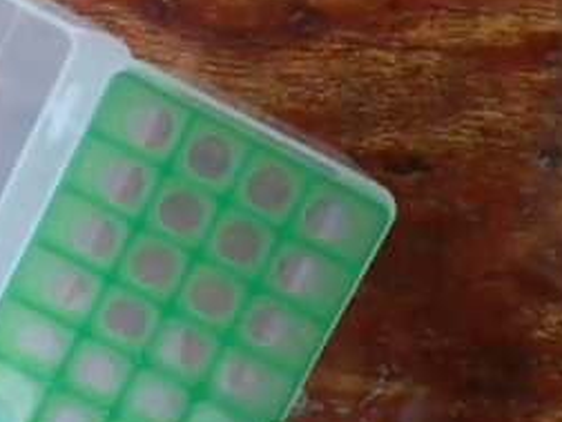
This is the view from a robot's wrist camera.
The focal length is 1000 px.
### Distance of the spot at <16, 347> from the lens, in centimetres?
26.4 cm.

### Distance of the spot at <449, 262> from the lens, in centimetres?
40.4 cm.

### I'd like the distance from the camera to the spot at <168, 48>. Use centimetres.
39.3 cm.

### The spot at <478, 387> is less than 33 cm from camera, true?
Nope.

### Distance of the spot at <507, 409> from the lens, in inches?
16.2 in.

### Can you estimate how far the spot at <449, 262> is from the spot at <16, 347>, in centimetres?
19.6 cm.

